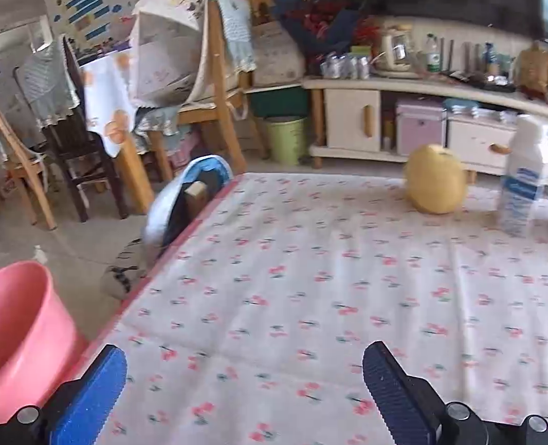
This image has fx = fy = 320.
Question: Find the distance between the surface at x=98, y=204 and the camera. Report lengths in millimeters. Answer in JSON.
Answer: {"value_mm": 1681}

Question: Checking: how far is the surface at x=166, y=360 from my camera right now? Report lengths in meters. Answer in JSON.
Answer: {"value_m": 0.229}

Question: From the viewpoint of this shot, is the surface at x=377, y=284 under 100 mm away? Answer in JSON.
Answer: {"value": false}

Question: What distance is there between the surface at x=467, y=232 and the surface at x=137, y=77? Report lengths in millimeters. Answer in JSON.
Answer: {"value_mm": 1327}

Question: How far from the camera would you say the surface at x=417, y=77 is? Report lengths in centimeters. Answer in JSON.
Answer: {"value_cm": 121.7}

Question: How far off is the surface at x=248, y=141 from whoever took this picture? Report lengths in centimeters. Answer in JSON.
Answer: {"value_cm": 175.9}

